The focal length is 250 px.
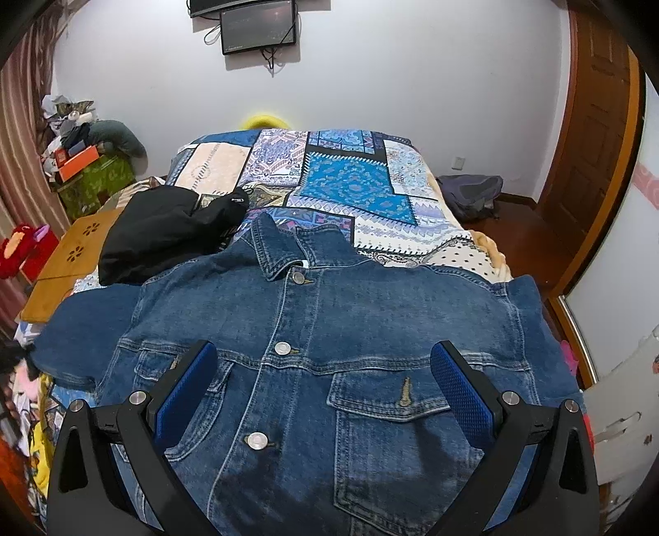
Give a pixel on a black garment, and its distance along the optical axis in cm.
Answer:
(165,235), 32.4 cm

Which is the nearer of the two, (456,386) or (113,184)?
(456,386)

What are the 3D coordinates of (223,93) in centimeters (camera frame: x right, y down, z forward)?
(-56.1, -102.4, 110.2)

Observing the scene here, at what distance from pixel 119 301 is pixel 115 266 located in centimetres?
5.9

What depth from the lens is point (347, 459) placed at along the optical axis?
0.15 meters

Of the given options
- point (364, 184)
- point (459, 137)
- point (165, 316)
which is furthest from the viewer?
point (459, 137)

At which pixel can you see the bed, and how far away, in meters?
(350, 182), 0.596 meters

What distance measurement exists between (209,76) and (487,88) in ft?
5.50

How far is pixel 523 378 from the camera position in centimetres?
16.6

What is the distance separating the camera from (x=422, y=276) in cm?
29.9

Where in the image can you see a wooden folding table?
(70, 256)

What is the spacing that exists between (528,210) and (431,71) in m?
1.39

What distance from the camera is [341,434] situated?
6.68 inches

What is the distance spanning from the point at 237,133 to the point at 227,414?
31.01 inches

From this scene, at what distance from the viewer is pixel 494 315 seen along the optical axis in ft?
0.73

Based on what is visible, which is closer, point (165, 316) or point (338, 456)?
point (338, 456)

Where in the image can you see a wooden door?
(593,144)

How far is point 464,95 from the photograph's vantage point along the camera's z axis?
108.6cm

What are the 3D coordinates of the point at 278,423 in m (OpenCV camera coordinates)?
(-0.036, 0.123, 0.181)

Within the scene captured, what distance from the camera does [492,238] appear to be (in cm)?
127.6

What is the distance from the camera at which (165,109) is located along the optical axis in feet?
3.60

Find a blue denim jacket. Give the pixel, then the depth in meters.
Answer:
(330,322), 0.272 meters

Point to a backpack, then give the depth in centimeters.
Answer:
(474,194), 126.0 centimeters
